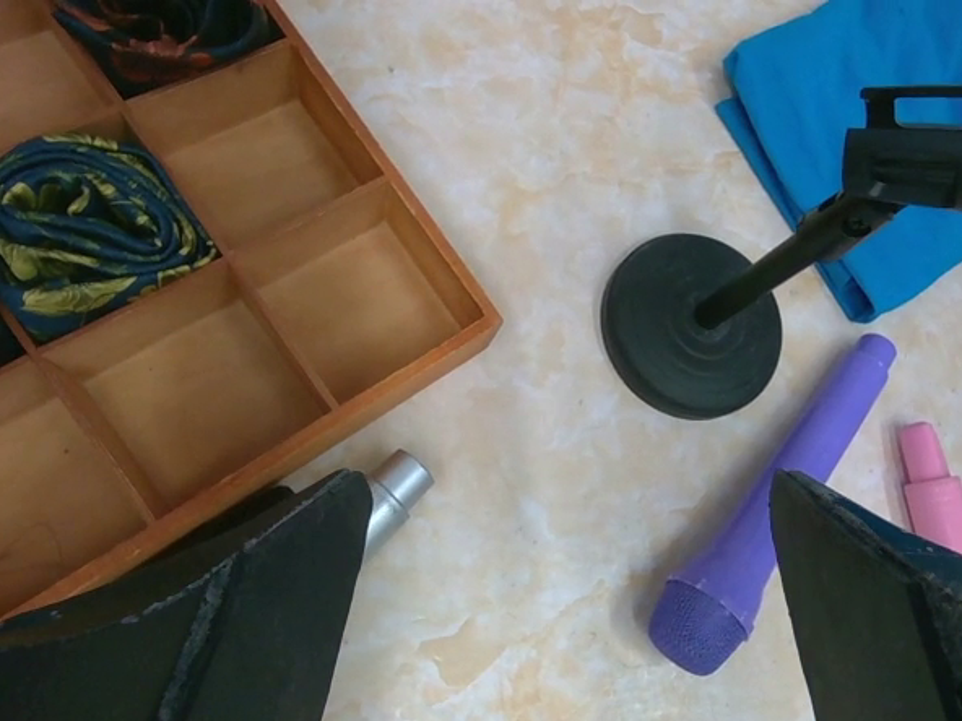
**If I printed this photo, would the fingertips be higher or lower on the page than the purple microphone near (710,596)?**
higher

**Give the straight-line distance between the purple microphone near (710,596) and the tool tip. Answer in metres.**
0.219 m

